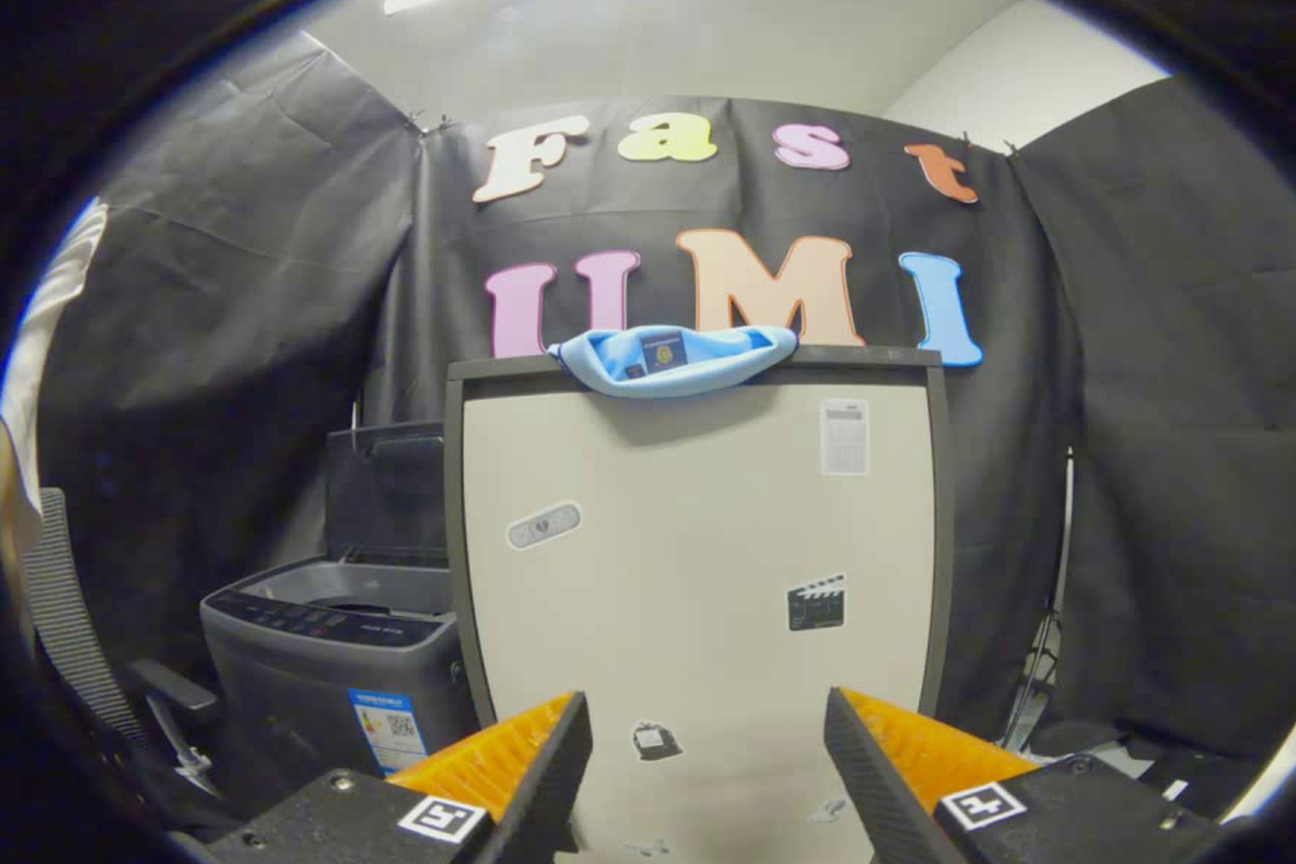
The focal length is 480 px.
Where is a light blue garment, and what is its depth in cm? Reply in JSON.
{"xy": [703, 360], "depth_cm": 31.8}
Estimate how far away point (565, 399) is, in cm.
32.0
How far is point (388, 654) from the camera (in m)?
0.311
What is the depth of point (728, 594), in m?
0.335
